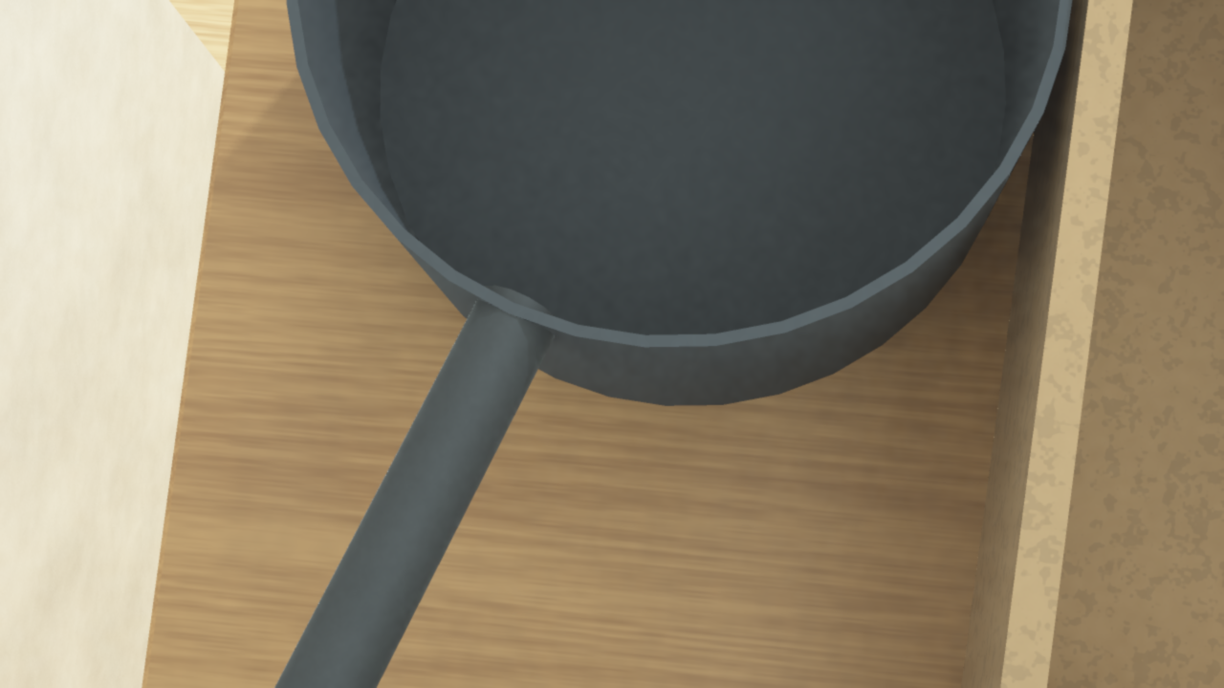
farther from camera: the point at (656,346) or the point at (891,159)?
a) the point at (656,346) b) the point at (891,159)
b
Which object has the greater depth, the point at (75,133) or the point at (833,346)?
a) the point at (833,346) b) the point at (75,133)
b
Find the depth of the point at (1094,93).
a) 0.573 metres b) 0.277 metres
a
Give the depth of the point at (1161,543) relative to the camera.
a) 0.668 metres b) 0.406 metres c) 0.246 metres d) 1.100 metres
a
Give me the range from the camera to the point at (581,29).
a) 0.705 metres b) 0.417 metres
a
How far is the point at (833,346) from the point at (656,346)?
a) 0.037 metres b) 0.073 metres
b
